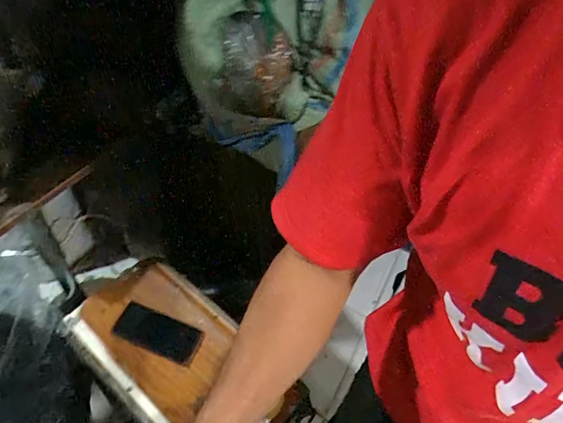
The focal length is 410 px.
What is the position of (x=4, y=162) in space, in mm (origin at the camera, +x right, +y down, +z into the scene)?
(-469, -83, 688)

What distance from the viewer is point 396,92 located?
0.805ft

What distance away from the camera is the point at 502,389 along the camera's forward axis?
1.005 ft

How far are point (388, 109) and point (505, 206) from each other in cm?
8.8

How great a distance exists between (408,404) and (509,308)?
1.135ft

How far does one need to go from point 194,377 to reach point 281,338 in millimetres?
442

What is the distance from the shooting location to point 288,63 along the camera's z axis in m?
0.858

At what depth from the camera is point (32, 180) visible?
2.442 ft

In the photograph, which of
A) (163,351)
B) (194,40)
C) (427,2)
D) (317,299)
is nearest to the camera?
(427,2)

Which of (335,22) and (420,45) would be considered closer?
(420,45)

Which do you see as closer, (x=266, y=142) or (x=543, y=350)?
(x=543, y=350)

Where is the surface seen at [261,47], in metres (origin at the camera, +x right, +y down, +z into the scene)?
(-0.039, -0.329, 0.815)

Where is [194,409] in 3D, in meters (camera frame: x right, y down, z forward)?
(-0.154, 0.350, 0.719)

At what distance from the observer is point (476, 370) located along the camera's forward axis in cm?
33.5

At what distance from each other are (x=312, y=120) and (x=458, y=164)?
700 mm

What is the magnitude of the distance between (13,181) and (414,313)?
0.700m

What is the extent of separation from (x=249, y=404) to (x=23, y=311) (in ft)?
2.594

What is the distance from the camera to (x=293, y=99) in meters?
0.848

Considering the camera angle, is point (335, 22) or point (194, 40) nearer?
point (194, 40)

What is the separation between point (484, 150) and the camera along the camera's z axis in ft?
0.720

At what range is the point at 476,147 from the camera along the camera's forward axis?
0.222 metres

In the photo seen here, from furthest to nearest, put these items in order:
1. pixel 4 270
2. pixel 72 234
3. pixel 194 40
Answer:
pixel 72 234, pixel 4 270, pixel 194 40

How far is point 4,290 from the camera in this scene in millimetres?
1017
